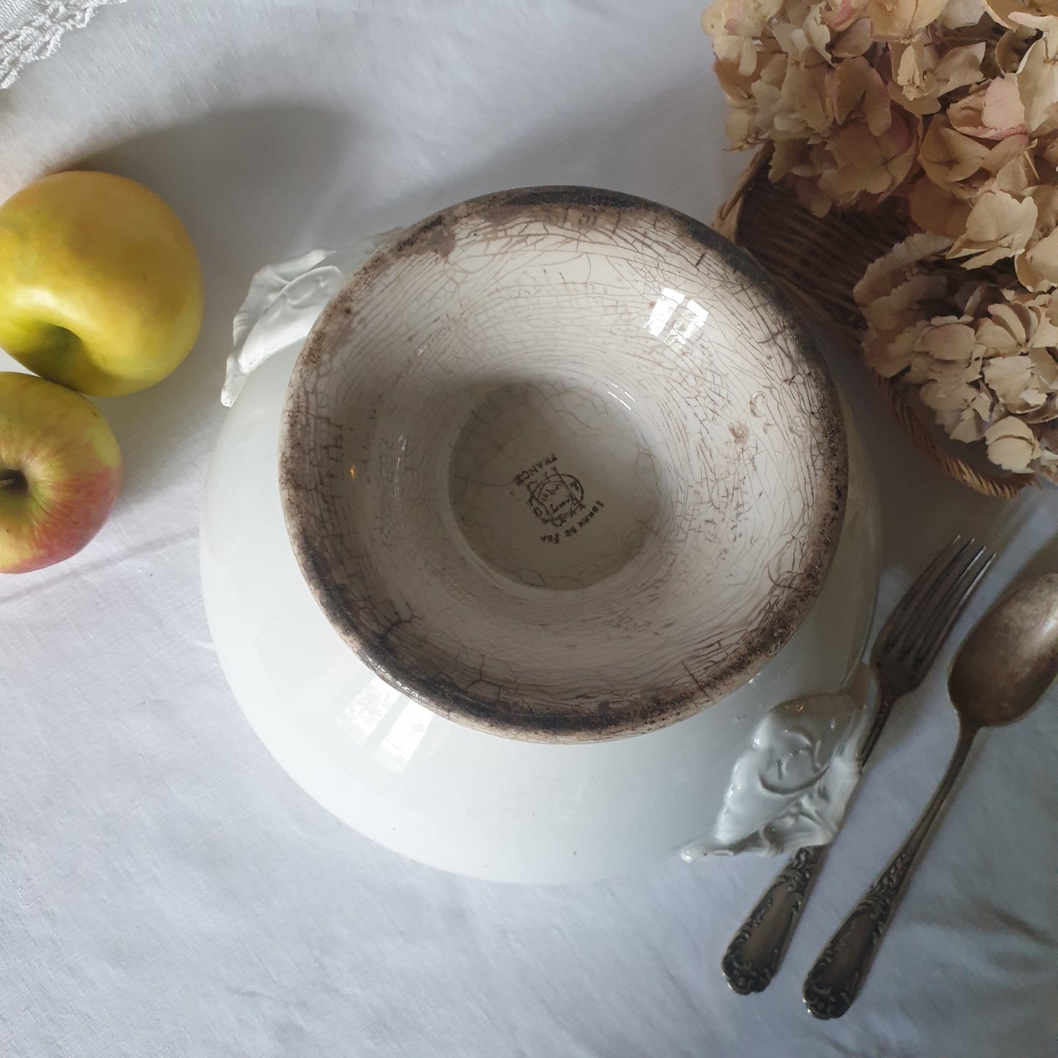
**Question:** Tell me the distance between the camera and the tarnished silverware @ (x=895, y=679). (Unit: meters) Return JSON.
**Answer:** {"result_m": 0.479}

**Question:** The surface at (x=102, y=154) vs the surface at (x=413, y=520), which is nearer the lens? Return JSON.
**Answer:** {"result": "surface at (x=413, y=520)"}

**Question:** What is the true 3D distance from the wicker basket @ (x=831, y=289) to the tarnished silverware @ (x=895, y=679) (meters)? Return JSON.
**Answer:** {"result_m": 0.157}

**Question:** What's the distance from my viewpoint to the wicker basket (meters)? Return JSON.
**Answer:** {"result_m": 0.480}

**Question:** Work out how far the surface at (x=31, y=835) is from the camera's viewpoint. (Unit: meters) Return JSON.
**Answer:** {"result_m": 0.466}

**Question:** Please tell me the depth of the surface at (x=452, y=419) as seen from the camera. (Unit: meters) Return JSON.
**Answer:** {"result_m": 0.430}

